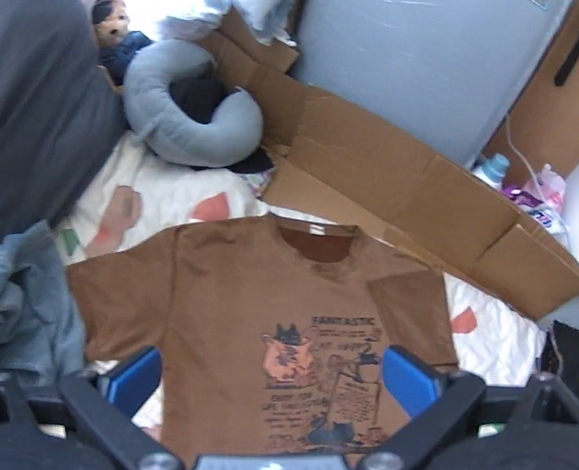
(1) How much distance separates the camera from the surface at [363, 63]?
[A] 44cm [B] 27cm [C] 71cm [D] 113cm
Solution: [C] 71cm
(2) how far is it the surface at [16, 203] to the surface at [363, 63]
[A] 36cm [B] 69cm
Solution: [B] 69cm
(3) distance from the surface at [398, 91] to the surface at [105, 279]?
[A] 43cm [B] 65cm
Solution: [B] 65cm
